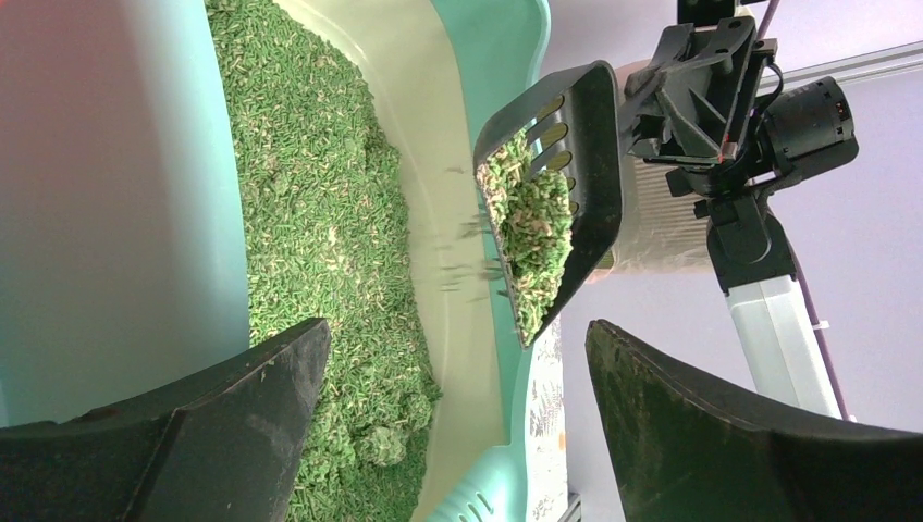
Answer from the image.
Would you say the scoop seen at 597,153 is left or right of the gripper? Right.
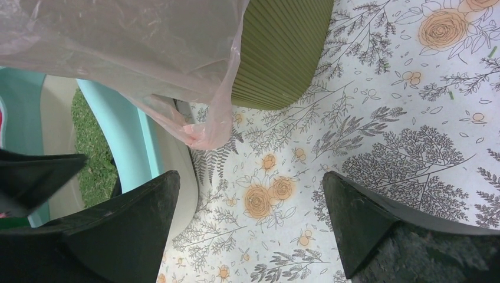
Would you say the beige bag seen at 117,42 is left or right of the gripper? Left.
